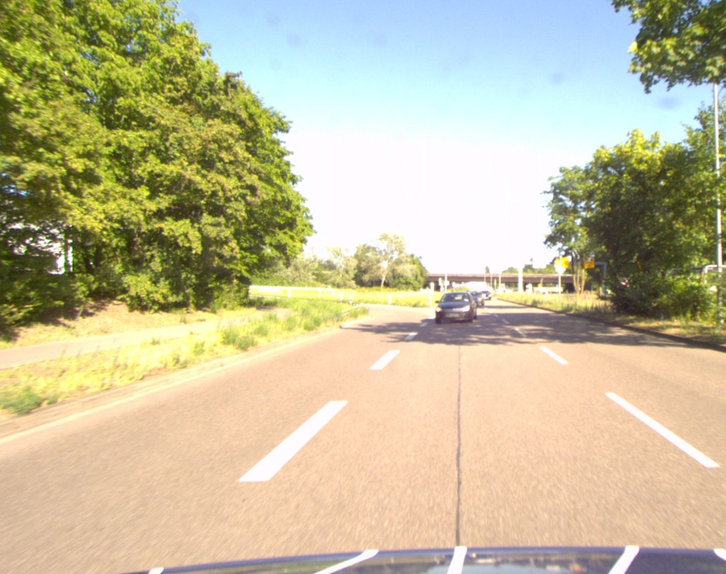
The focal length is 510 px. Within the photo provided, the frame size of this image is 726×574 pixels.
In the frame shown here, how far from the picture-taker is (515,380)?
28.1ft

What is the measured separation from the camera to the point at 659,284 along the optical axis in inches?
715

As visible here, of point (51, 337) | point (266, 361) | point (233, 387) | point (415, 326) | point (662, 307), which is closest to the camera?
point (233, 387)

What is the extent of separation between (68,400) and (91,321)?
370 inches

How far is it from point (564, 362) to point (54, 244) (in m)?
17.3

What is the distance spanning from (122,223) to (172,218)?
102 inches

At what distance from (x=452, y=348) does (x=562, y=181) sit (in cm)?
2439

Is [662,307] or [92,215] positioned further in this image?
[662,307]

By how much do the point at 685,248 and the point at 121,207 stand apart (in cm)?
1722

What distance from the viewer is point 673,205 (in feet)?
53.5

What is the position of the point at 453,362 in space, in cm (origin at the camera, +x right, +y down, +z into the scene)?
(211, 170, 1120)

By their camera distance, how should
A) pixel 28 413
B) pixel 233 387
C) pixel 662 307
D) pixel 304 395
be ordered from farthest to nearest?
pixel 662 307 > pixel 233 387 > pixel 304 395 > pixel 28 413

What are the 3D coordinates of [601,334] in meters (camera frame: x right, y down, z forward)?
(7.86, 1.56, 15.44)

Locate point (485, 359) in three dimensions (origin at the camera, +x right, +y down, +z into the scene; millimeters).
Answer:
(2872, 1679, 11268)

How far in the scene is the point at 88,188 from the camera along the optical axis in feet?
49.6

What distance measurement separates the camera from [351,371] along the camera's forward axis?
10917 mm

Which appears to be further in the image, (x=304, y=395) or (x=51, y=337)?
(x=51, y=337)

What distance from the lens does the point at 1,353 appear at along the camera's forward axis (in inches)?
471

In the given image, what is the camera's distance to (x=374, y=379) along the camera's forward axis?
968 cm

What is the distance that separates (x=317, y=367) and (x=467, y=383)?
4.09m

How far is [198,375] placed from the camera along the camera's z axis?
10.7m

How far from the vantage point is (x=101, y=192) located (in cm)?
1488
